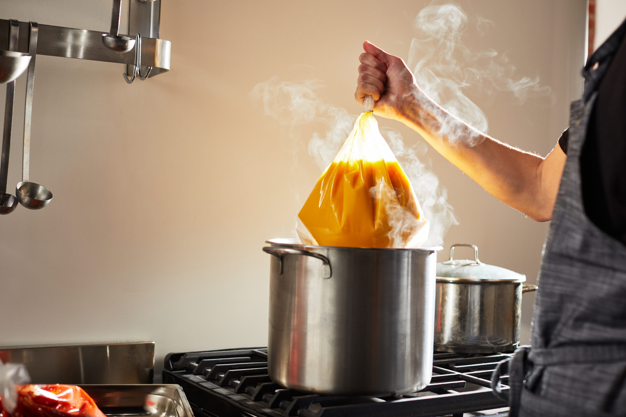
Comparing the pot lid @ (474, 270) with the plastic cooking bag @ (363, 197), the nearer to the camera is the plastic cooking bag.
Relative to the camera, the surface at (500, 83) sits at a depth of 1.9 meters.
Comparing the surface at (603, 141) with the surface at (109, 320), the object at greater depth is the surface at (109, 320).
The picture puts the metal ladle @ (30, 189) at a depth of 1.3 meters.
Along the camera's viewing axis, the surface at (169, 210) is 1.5 meters out.
